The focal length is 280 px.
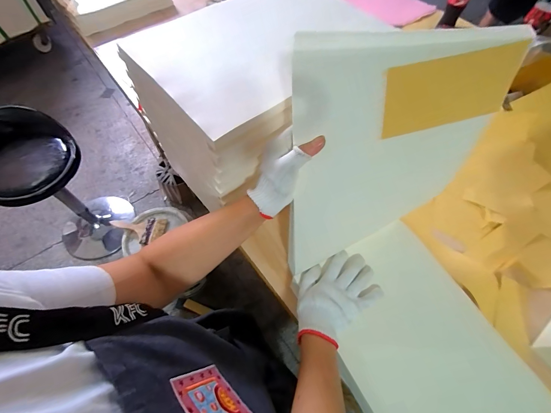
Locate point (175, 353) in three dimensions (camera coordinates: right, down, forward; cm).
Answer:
(-10.3, 15.0, 29.1)

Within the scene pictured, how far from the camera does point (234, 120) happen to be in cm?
35.3

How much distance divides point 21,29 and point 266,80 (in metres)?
2.50

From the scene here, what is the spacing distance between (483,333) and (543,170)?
0.51 meters

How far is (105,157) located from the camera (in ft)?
5.78

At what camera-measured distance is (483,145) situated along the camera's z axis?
73.4 centimetres

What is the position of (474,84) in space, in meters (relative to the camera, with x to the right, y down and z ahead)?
(0.229, -0.140, 0.326)

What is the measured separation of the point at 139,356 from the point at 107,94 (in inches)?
91.24

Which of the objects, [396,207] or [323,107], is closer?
[323,107]

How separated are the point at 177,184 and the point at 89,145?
77.6 cm

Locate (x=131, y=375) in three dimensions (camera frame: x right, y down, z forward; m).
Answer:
(-0.118, 0.139, 0.233)

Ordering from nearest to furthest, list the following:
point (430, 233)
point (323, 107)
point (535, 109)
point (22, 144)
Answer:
1. point (323, 107)
2. point (430, 233)
3. point (535, 109)
4. point (22, 144)

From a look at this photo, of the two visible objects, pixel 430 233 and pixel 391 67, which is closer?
pixel 391 67

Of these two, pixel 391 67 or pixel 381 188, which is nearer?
pixel 391 67

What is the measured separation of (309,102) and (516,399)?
0.54 meters

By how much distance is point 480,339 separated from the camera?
1.596 ft

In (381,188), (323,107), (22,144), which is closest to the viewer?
(323,107)

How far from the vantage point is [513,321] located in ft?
1.88

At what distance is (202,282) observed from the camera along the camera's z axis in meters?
1.35

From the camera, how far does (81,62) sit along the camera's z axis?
218.7cm

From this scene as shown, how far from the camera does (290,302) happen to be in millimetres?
579

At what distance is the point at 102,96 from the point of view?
6.728 ft

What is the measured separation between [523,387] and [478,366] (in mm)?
60
